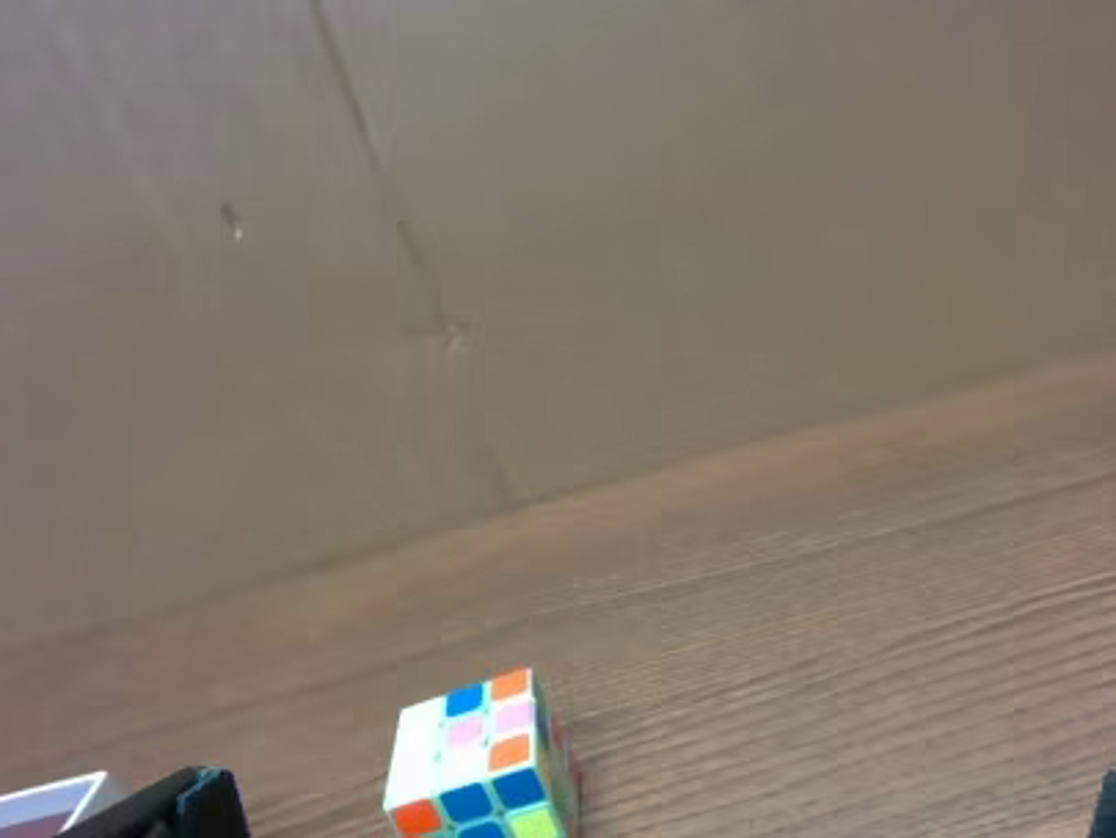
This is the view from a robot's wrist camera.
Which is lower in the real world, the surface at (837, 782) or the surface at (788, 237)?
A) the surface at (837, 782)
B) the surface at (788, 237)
A
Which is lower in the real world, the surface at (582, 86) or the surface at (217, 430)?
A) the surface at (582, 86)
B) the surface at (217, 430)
B
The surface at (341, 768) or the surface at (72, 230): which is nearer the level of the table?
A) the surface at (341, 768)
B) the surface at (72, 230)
A
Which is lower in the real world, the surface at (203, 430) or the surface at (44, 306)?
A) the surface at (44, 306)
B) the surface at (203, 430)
B
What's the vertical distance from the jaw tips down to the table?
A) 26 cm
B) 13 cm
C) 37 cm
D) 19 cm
D
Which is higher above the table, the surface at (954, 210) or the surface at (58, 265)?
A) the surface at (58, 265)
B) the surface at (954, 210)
A
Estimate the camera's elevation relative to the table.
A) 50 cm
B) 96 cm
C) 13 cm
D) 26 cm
D
